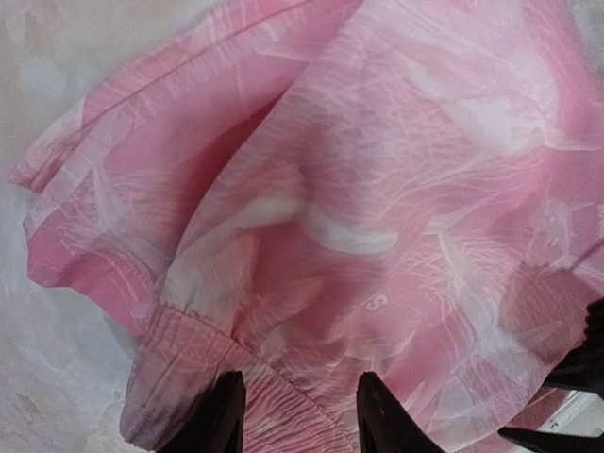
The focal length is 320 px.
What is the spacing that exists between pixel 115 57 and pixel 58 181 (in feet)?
0.158

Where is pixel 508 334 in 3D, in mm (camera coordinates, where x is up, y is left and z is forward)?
(-61, -113, 142)

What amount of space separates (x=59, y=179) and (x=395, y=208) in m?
0.117

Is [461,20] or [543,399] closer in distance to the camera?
[461,20]

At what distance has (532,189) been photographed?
12.7cm

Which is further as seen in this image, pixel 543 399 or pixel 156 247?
pixel 543 399

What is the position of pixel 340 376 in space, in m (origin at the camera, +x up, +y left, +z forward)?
(-0.063, -0.017, 0.120)

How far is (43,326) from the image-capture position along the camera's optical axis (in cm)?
11.6

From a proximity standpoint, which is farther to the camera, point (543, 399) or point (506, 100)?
point (543, 399)

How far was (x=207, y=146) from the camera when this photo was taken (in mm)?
97

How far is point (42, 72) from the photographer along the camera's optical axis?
87 mm

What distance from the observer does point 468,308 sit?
0.137 m

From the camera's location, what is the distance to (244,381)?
103 millimetres

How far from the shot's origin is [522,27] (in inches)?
4.26

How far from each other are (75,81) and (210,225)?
0.077 m

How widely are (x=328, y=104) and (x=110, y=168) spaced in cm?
7.2

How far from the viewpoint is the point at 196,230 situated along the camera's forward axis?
0.338ft
